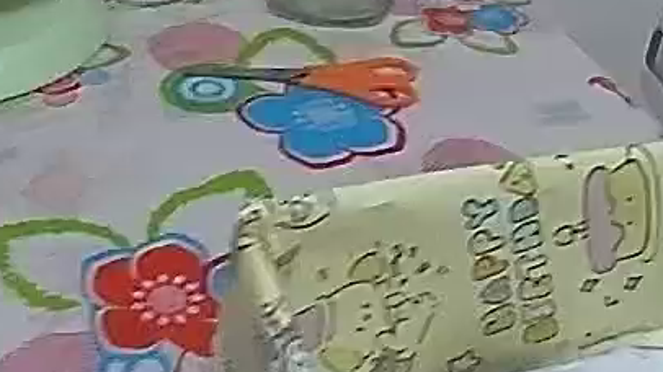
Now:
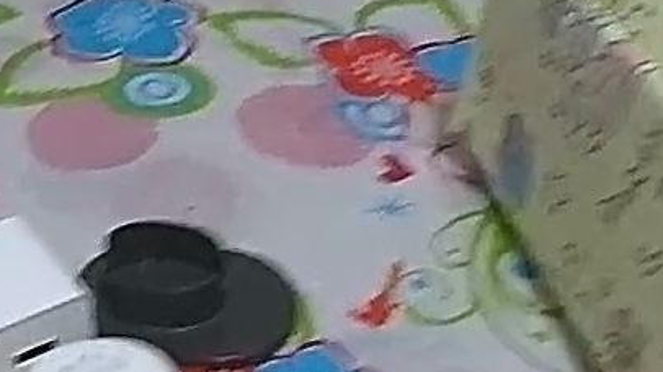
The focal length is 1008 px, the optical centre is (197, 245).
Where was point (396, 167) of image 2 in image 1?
out of view
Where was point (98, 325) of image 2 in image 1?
out of view
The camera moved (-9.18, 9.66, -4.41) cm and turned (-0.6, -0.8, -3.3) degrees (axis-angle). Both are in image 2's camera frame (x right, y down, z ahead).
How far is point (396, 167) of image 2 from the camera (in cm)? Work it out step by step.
In image 1: out of view, so can't triangulate
Depth by eye ≈ 38.5 cm
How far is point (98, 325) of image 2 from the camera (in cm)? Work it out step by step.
In image 1: out of view, so can't triangulate
Depth by eye ≈ 30.8 cm
